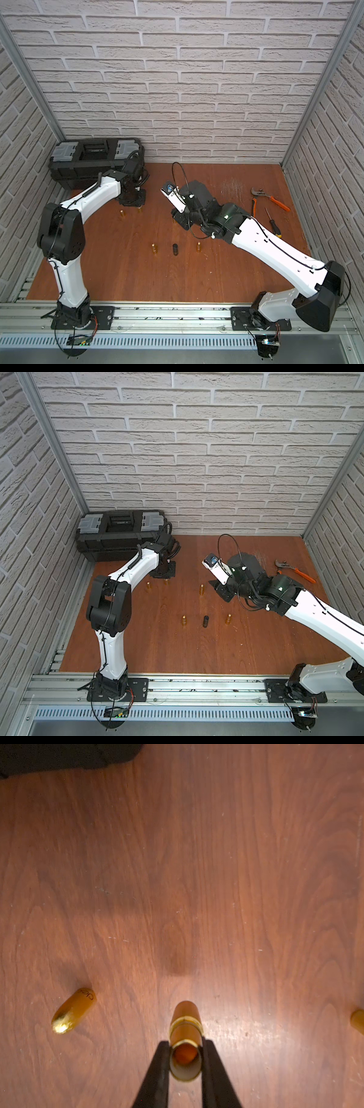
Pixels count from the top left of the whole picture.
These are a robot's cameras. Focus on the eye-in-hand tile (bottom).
Would the short gold cap at (74,1010) go between two walls 2.9 centimetres apart? (Y/N)
Answer: Y
Which one is closer to the lens, the lipstick at (185,1022) or the short gold cap at (74,1010), in this image?
Answer: lipstick
